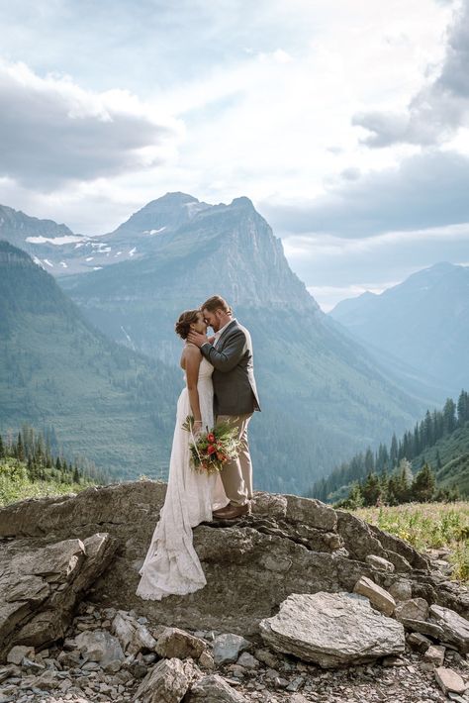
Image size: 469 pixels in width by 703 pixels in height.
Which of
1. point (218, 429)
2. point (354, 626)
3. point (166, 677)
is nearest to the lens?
point (166, 677)

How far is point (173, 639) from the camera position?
8289 millimetres

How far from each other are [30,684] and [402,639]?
5.10 meters

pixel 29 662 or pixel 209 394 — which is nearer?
pixel 29 662

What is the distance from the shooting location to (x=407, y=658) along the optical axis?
8656mm

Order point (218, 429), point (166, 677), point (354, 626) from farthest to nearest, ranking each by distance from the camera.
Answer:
1. point (218, 429)
2. point (354, 626)
3. point (166, 677)

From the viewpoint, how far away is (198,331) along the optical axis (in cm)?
1027

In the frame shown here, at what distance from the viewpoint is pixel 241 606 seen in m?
9.62

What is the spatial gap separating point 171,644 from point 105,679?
3.14ft

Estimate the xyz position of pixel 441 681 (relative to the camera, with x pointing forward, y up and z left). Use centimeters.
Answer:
(807, -443, -278)

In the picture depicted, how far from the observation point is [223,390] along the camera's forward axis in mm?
10641

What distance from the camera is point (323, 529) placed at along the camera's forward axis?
1120cm

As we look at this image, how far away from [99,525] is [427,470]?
1738 inches

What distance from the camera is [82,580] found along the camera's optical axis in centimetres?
950

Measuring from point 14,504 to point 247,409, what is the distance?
5209mm

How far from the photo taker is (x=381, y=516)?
55.0 feet

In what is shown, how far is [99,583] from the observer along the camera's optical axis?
32.8 feet

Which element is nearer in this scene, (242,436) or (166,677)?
(166,677)

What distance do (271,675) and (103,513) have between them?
468 centimetres

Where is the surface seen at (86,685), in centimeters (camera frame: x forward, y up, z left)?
(785, -436, 193)

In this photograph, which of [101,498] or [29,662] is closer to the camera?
[29,662]

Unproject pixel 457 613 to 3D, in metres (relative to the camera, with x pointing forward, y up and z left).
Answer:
(9.89, -4.30, -3.67)

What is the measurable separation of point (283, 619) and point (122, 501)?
4.21 m
